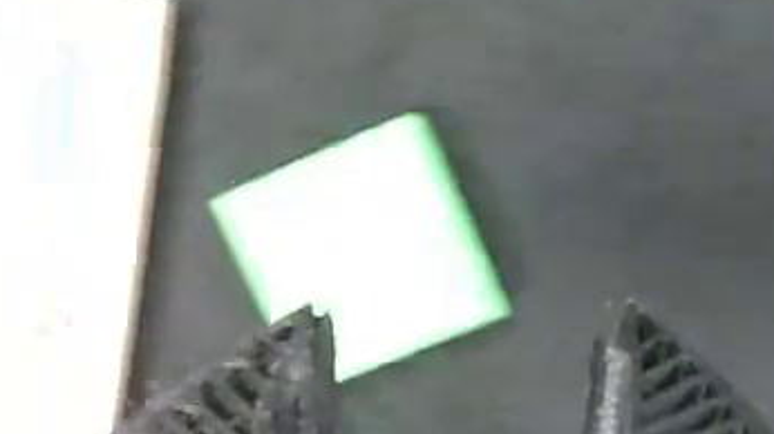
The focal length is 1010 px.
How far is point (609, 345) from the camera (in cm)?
12.1
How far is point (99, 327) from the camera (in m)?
0.171
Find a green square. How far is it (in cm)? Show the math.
Location: (359, 247)
Opposite edges: (255, 301), (469, 209)
Size in pixels = √((469 − 255)² + (301 − 209)²) = 233 px
True size ≈ 3.8 cm
Depth = focal length × true size ÷ size in pixels = 1010 × 3.8 ÷ 233 = 16.5 cm
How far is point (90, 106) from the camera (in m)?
0.162
